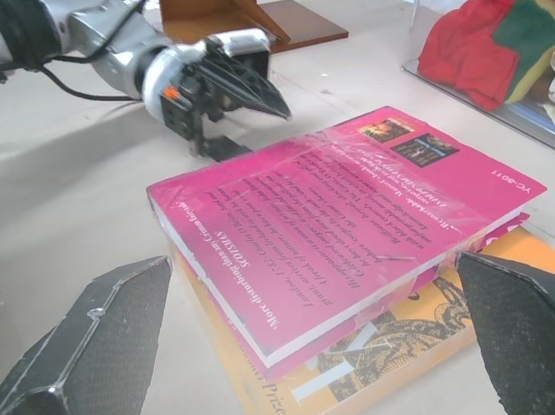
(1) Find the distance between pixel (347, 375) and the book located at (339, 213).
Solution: approximately 9.8 cm
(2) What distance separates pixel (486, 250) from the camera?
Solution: approximately 28.2 cm
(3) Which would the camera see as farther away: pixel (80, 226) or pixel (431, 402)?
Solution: pixel (80, 226)
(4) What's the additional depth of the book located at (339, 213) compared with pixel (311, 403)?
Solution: approximately 6.1 cm
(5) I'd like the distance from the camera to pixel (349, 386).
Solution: approximately 20.7 cm
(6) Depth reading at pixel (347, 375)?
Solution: approximately 21.2 cm
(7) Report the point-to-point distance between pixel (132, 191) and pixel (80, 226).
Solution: approximately 5.3 cm
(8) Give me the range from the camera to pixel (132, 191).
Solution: approximately 35.6 cm
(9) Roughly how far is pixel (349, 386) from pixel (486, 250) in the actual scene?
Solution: approximately 14.6 cm
